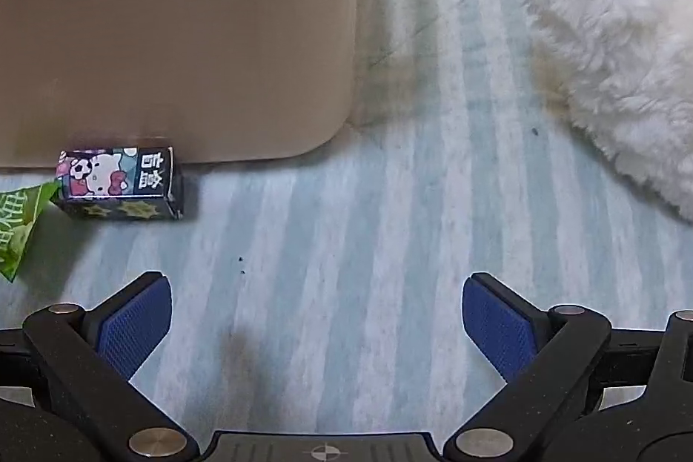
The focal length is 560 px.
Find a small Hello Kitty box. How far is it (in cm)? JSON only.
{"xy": [103, 183], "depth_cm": 20.7}
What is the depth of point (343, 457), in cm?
5.6
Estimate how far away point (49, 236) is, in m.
0.220
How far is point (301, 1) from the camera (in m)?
0.171
